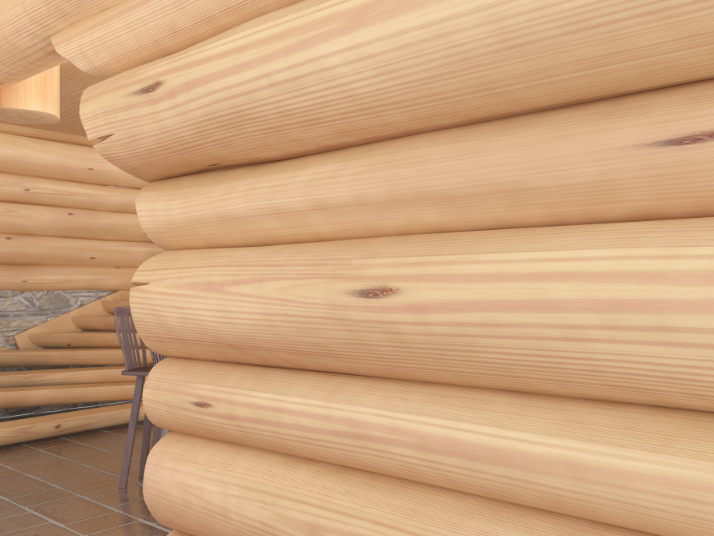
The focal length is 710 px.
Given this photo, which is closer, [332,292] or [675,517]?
[675,517]

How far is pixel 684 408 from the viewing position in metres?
1.63

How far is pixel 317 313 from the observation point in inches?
87.1

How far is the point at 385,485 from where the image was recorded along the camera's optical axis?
2.15 m

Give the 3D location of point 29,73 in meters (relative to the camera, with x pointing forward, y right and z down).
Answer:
(4.32, -1.97, -1.17)

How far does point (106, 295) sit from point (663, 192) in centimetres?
833

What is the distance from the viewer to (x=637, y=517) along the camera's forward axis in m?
1.60

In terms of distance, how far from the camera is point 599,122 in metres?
1.76

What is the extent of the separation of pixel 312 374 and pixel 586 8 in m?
1.41

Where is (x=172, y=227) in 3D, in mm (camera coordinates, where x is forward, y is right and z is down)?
(2980, -768, -170)

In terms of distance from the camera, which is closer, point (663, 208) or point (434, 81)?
point (663, 208)

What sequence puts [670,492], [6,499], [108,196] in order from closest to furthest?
1. [670,492]
2. [6,499]
3. [108,196]

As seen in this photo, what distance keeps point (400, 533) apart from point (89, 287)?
7.55 m

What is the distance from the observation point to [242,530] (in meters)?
2.46

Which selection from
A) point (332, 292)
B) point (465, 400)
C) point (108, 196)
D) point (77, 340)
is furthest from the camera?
point (108, 196)

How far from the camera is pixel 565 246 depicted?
1733 millimetres

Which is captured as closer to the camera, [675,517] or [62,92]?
[675,517]

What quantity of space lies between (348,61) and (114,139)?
1377 mm

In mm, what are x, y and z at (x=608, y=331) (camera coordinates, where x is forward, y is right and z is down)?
(1594, 569, 143)

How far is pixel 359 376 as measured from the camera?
7.54ft

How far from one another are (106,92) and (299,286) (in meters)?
1.45

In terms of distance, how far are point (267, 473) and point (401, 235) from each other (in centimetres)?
95

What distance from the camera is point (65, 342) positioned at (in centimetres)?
827
